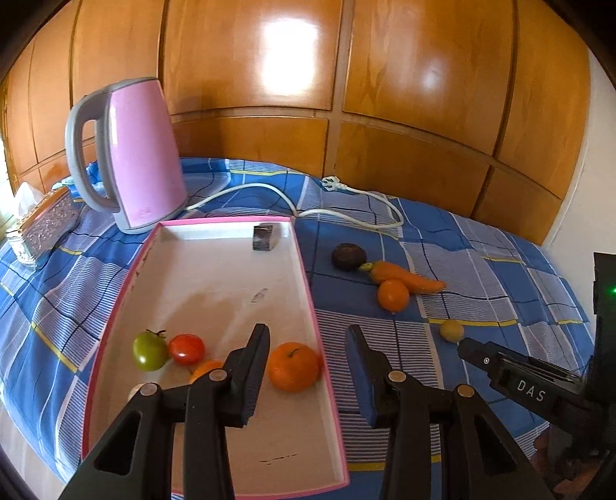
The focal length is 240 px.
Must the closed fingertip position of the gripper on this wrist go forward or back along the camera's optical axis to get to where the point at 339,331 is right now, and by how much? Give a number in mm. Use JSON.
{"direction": "forward", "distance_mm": 92}

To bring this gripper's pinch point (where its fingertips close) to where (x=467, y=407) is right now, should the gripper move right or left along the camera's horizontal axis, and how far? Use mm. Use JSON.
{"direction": "right", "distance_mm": 54}

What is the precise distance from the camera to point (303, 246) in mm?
314

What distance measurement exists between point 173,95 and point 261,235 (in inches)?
16.37

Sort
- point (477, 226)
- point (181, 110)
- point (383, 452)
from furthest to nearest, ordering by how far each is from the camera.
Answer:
point (477, 226)
point (181, 110)
point (383, 452)

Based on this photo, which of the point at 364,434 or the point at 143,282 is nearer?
the point at 364,434

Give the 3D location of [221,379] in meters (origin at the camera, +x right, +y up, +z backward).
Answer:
(-0.030, -0.039, -0.074)

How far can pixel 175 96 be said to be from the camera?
1.157 feet

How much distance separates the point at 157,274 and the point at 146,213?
12.6 cm

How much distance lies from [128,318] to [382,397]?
0.231m

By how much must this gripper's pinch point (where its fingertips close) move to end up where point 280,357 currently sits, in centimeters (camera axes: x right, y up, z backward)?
(-1.8, -2.8, -2.8)

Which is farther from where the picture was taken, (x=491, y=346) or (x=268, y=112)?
(x=268, y=112)

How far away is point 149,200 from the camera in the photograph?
0.287 meters

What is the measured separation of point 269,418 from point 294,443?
28 mm

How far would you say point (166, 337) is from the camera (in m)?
0.187

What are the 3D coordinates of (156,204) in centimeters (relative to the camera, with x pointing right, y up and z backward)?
(-22.8, 9.6, -29.9)

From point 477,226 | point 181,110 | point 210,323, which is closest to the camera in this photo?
point 210,323

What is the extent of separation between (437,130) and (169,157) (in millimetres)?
500

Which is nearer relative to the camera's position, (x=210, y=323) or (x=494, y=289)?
(x=210, y=323)

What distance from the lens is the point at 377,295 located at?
258mm

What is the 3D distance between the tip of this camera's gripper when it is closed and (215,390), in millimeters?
70

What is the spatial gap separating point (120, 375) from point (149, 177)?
0.884ft

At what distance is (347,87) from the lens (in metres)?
0.344

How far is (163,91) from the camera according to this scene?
341 millimetres

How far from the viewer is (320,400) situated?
0.531 ft

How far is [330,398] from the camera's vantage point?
0.468 ft

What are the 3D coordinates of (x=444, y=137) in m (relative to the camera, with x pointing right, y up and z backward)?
(0.291, 0.276, -0.379)
